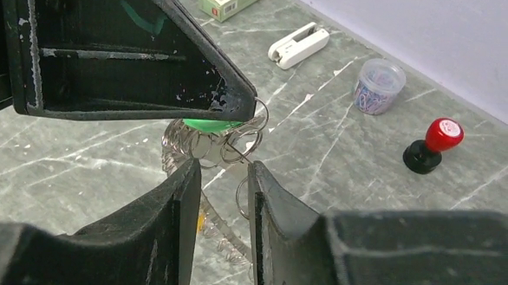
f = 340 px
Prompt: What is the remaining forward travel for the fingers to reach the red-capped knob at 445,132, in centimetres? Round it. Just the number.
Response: 15

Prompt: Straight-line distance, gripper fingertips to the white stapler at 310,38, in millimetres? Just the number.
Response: 425

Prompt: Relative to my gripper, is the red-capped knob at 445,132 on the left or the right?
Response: right

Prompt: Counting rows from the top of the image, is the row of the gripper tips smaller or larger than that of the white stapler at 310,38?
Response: larger

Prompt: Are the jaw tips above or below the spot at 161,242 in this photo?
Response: above

